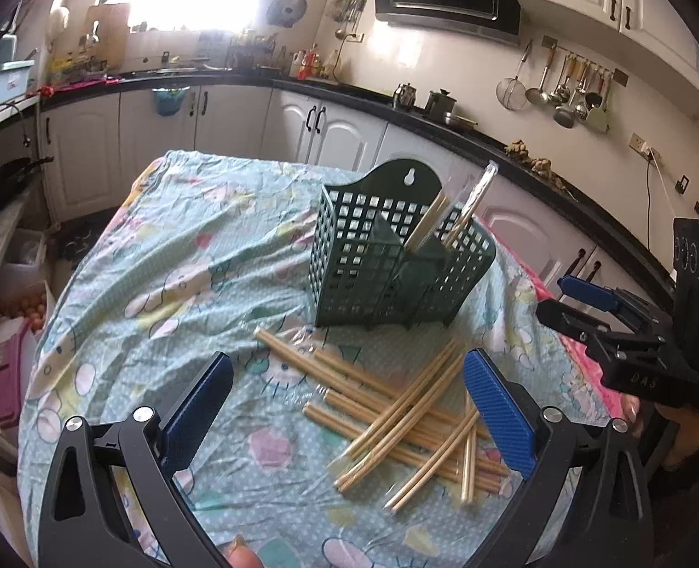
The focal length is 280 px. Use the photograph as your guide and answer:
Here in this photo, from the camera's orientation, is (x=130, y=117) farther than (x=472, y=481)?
Yes

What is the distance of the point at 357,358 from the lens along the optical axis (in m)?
0.264

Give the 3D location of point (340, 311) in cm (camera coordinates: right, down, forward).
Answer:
(-0.8, 2.7, 27.4)

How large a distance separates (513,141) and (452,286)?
3.838 feet

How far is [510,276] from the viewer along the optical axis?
46.9 cm

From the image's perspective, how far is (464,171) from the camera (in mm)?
753

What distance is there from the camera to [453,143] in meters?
0.729

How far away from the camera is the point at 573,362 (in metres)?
0.346

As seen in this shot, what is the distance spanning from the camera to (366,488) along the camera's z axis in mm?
170

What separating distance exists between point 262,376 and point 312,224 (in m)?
0.262

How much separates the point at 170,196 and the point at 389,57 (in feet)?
5.192

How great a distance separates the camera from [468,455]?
7.78 inches

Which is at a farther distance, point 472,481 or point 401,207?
point 401,207

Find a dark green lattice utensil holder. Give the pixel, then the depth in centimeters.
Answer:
(390, 261), 24.5 centimeters

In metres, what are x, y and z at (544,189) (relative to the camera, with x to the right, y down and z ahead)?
(0.509, -0.242, 0.583)

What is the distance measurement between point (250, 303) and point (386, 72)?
1.681m

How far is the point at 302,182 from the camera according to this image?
54.0cm

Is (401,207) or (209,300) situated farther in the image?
(401,207)

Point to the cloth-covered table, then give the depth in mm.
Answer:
(183, 271), 277 mm
